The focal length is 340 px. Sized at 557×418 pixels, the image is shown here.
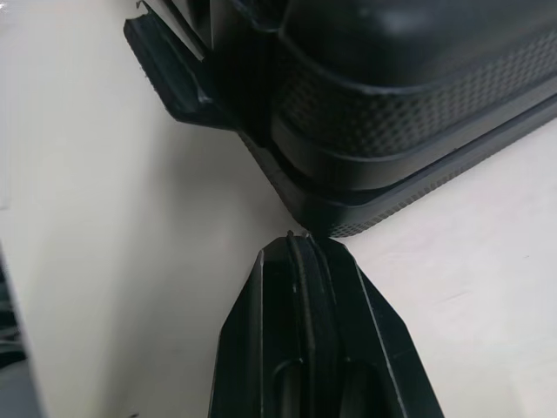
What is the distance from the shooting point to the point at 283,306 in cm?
6.3

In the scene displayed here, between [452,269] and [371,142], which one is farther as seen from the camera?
[452,269]

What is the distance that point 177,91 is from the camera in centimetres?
6.6

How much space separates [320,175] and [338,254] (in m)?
0.017

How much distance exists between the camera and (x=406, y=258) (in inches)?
3.77

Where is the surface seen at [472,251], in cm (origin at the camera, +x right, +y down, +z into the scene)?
(5.4, 1.2, 9.4)

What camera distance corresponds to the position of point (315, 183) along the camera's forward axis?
0.072 m

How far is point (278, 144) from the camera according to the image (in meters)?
0.069

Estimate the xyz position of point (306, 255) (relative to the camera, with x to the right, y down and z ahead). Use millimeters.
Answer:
(6, 9, 70)

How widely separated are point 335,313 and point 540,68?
63mm

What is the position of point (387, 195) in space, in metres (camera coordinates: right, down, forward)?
(0.025, -0.003, 0.077)

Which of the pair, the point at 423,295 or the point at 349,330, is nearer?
the point at 349,330

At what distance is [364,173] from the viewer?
0.065 meters

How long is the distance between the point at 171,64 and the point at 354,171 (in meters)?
0.042

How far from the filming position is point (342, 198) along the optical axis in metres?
0.074

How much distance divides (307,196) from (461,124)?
0.111 ft

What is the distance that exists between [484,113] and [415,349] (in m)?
0.047

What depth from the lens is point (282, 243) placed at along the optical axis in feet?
0.249

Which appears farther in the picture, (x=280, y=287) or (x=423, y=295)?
(x=423, y=295)

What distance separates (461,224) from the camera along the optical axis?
0.319ft
